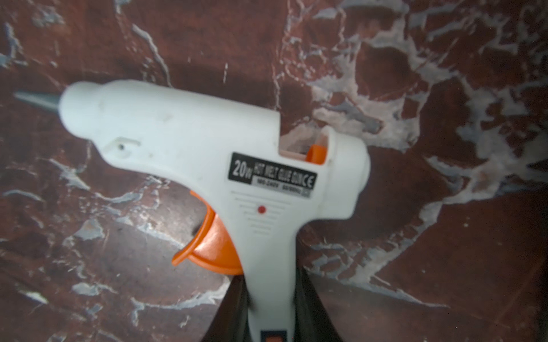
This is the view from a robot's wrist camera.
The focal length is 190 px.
From one end to the other, the black label at (254, 171) is roughly 2.9 cm.
